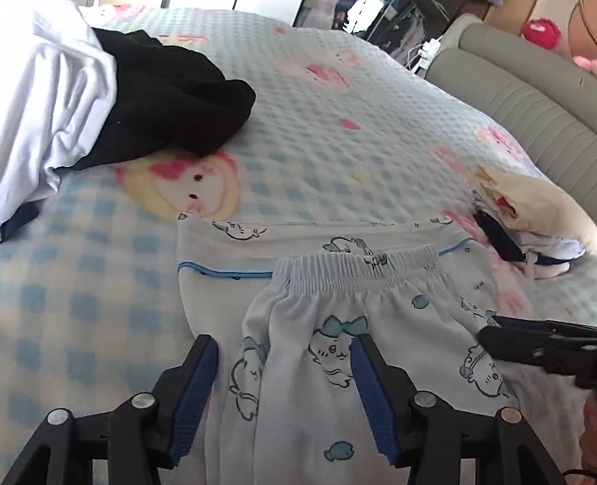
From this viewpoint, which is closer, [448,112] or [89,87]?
[89,87]

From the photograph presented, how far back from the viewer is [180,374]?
0.281ft

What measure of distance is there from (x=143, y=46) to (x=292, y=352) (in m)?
0.408

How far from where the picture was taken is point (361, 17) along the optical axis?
1636 mm

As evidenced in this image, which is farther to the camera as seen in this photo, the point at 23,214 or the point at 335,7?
the point at 335,7

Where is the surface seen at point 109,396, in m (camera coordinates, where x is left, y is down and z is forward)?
(0.076, 0.062, 0.095)

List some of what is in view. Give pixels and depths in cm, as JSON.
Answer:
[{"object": "bed", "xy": [339, 97], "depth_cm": 58.1}, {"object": "printed pyjamas", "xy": [315, 379], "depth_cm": 12.6}]

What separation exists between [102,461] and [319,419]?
9.2 centimetres

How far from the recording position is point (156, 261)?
0.510ft

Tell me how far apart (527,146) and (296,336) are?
1.093m

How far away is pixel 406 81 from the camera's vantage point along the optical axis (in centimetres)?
87.6

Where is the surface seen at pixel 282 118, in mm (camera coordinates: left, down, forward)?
(20, -168, 389)

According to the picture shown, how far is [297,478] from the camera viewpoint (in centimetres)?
9.3

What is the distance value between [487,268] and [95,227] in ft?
1.024

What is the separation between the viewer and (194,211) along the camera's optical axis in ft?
0.662

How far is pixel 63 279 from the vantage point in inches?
4.67

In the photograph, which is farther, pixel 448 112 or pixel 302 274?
pixel 448 112

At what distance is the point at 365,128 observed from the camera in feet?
1.568
